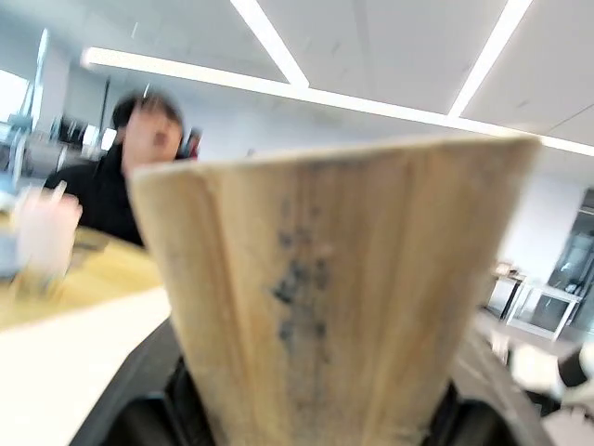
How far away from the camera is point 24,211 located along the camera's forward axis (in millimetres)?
461

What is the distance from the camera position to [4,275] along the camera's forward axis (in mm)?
525

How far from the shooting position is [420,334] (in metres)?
0.053

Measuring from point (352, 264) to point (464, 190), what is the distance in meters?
0.021

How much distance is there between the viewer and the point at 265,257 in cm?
5.0

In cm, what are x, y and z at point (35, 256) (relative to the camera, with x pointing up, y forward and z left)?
(-2.2, 47.7, 45.8)

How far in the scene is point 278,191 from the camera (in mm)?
46

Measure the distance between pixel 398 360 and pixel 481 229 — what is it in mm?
28

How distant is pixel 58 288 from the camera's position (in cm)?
53.6

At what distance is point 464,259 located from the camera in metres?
0.049

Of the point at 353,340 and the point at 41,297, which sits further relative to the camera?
the point at 41,297

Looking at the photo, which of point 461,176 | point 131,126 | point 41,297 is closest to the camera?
point 461,176

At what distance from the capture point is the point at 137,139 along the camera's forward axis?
0.860 meters

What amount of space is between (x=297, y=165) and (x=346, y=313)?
2.8 cm

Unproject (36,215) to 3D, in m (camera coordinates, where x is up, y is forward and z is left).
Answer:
(0.049, 0.472, 0.452)

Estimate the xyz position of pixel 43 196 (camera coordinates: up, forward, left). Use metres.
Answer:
(0.084, 0.491, 0.459)

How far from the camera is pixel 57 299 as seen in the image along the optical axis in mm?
507

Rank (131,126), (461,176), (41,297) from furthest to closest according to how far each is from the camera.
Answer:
1. (131,126)
2. (41,297)
3. (461,176)

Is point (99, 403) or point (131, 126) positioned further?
point (131, 126)

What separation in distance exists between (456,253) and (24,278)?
673 millimetres

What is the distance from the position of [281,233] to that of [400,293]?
24 mm

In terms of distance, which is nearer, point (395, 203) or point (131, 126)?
point (395, 203)

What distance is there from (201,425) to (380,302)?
0.156 ft
